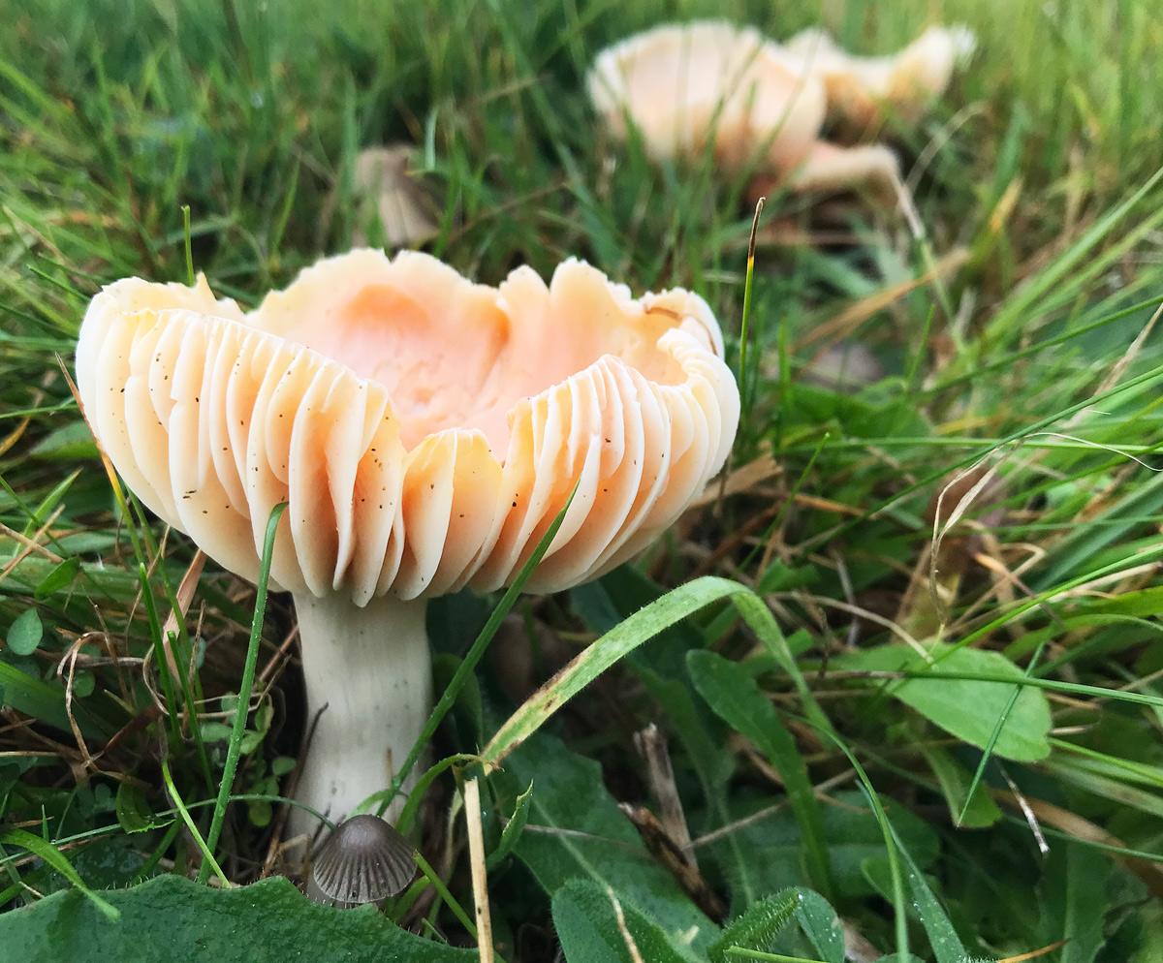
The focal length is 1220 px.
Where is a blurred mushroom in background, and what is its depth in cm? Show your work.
Location: (767, 98)
Edge pixels: (592, 94), (941, 91)
Apparent size = √((941 - 592)² + (94 - 91)²) = 349 px
Real size ≈ 6.9 cm
Distance from the camera = focal length × real size / apparent size = 1220 × 6.9 / 349 = 24.1 cm
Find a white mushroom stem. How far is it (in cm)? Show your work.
Location: (359, 699)
Edge pixels: (337, 820), (377, 599)
Apparent size = √((377 - 337)² + (820 - 599)²) = 225 px
Real size ≈ 2.4 cm
Distance from the camera = focal length × real size / apparent size = 1220 × 2.4 / 225 = 13.0 cm
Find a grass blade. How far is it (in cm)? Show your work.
Location: (243, 690)
Edge pixels: (202, 882), (278, 505)
Apparent size = √((278 - 202)² + (882 - 505)²) = 385 px
Real size ≈ 3.4 cm
Distance from the camera = focal length × real size / apparent size = 1220 × 3.4 / 385 = 10.8 cm
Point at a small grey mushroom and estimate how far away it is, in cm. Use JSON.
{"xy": [361, 864], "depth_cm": 10.8}
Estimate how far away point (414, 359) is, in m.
0.144
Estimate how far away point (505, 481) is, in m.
0.113
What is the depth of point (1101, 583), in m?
0.134
